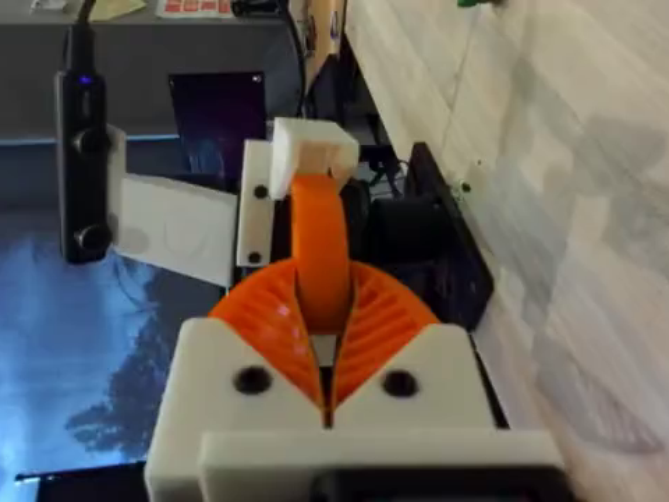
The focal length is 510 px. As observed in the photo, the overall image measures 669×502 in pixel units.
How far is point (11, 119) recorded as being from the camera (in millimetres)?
3088

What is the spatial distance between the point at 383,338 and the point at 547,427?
242 mm

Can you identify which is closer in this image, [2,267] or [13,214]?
[2,267]

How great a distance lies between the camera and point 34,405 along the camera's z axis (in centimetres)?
218.8

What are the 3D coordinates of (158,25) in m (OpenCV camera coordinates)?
(-1.113, -1.423, 3.152)

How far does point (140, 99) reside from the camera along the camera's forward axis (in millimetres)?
3396

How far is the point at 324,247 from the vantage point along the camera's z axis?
0.182 m

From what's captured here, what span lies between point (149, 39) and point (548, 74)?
3.393 metres

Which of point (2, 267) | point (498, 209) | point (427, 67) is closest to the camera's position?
point (498, 209)

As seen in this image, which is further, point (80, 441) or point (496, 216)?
point (80, 441)

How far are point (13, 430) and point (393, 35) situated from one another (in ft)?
7.642

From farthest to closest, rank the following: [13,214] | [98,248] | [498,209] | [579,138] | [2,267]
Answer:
[13,214] → [2,267] → [498,209] → [98,248] → [579,138]

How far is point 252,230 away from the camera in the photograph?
0.974 ft

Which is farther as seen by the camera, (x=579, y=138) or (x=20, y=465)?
(x=20, y=465)

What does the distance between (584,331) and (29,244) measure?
2.986 m

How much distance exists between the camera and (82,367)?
232.9 cm

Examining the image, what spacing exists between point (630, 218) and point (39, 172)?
3.405m

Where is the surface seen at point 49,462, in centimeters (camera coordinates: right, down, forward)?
(-120.3, 89.3, 211.3)

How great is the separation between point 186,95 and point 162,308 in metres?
1.216

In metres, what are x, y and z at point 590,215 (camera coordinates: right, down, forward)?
(0.143, -0.020, 0.292)

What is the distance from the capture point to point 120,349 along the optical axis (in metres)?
2.443

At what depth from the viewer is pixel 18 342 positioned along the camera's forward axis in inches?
91.60

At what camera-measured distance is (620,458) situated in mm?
282
